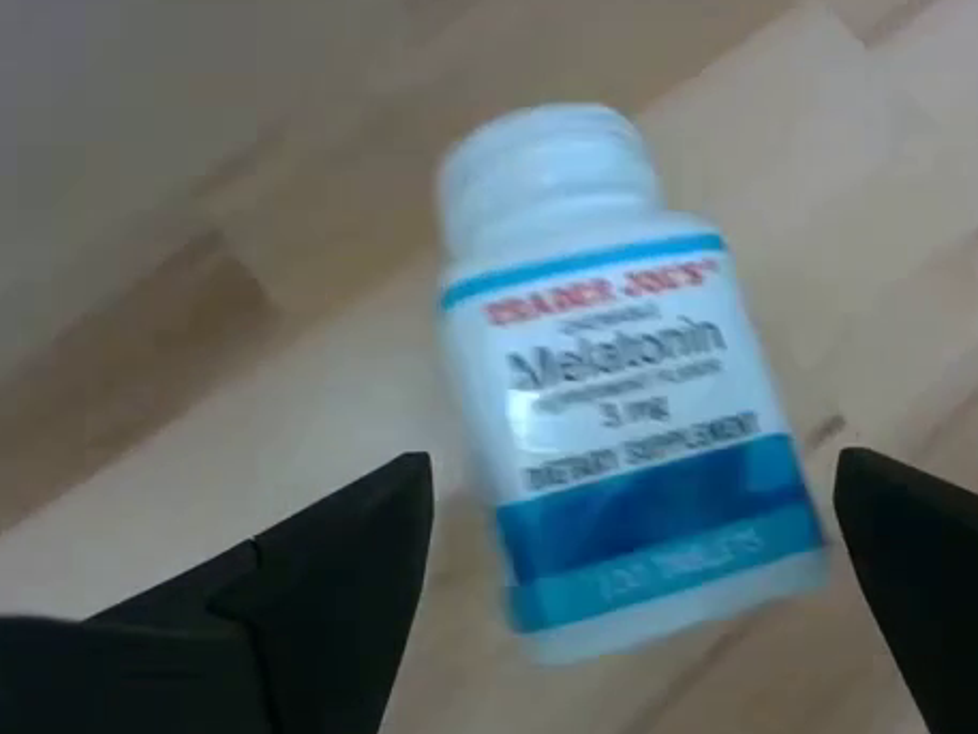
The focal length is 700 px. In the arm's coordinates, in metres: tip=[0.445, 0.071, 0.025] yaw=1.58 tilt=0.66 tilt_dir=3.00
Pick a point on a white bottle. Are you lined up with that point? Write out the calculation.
White bottle: pixel (630, 429)
Going straight down, the gripper lands at: (635, 483)
Gap right in the image ≈ -0.003 m
Gap up in the image ≈ 0.006 m
Image right, in the arm's axes = (cos(yaw), sin(yaw)) = (cos(1.58), sin(1.58)) = (-0.009, 1.000)
Image up, in the arm's axes = (-sin(yaw), cos(yaw)) = (-1.000, -0.009)
Move = gap right × image right + gap up × image up = -0.003 × (-0.009, 1.000) + 0.006 × (-1.000, -0.009) = (-0.006, -0.003) m
New position = tip + move = (0.445, 0.071) + (-0.006, -0.003) = (0.439, 0.068) m
Length of the move = √((-0.006)² + (-0.003)²) = 0.007 m
Lined up (within 0.02 m)? 0.007 < 0.02, so yes
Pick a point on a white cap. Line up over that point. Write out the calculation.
White cap: pixel (557, 150)
Going straight down, the gripper lands at: (635, 483)
Gap right in the image ≈ -0.014 m
Gap up in the image ≈ 0.053 m
Image right, in the arm's axes = (cos(yaw), sin(yaw)) = (cos(1.58), sin(1.58)) = (-0.009, 1.000)
Image up, in the arm's axes = (-sin(yaw), cos(yaw)) = (-1.000, -0.009)
Move = gap right × image right + gap up × image up = -0.014 × (-0.009, 1.000) + 0.053 × (-1.000, -0.009) = (-0.053, -0.014) m
New position = tip + move = (0.445, 0.071) + (-0.053, -0.014) = (0.392, 0.057) m
Length of the move = √((-0.053)² + (-0.014)²) = 0.055 m
Already lined up (within 0.02 m)? 0.055 ≥ 0.02, so no
